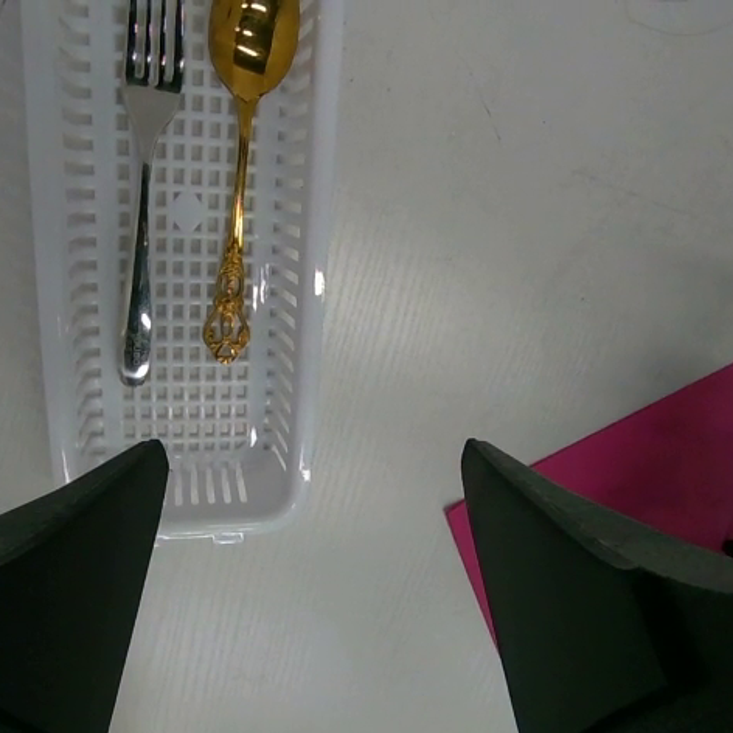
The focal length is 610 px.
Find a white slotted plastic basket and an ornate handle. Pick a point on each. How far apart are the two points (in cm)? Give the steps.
White slotted plastic basket: at (233, 426), depth ≈ 29.3 cm
Ornate handle: at (227, 326), depth ≈ 27.5 cm
Offset across the image ≈ 4.6 cm
Depth offset = 29.3 - 27.5 = 1.8 cm
Straight-line distance = √(offset across the image² + depth offset²) = √(4.6² + 1.8²) = 4.9 cm
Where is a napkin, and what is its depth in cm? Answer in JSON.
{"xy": [679, 466], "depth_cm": 36.6}
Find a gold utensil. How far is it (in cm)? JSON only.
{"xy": [250, 31], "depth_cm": 22.6}
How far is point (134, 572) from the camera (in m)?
0.127
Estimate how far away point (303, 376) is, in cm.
25.9
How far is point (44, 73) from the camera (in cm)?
21.2
